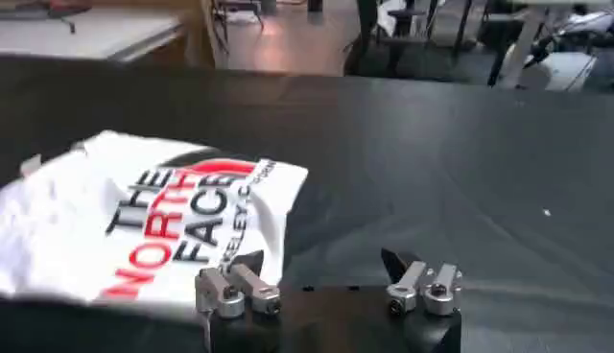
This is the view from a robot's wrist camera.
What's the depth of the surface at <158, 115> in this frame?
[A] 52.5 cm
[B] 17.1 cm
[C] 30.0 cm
[A] 52.5 cm
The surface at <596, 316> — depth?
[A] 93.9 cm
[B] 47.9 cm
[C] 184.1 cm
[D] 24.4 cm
[D] 24.4 cm
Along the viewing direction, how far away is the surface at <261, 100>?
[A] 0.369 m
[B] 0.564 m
[B] 0.564 m
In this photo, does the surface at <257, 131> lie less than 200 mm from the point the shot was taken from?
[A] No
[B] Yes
[A] No
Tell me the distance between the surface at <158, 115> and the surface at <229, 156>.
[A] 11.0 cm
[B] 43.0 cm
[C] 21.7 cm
[C] 21.7 cm
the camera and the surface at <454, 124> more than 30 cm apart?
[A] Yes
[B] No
[A] Yes
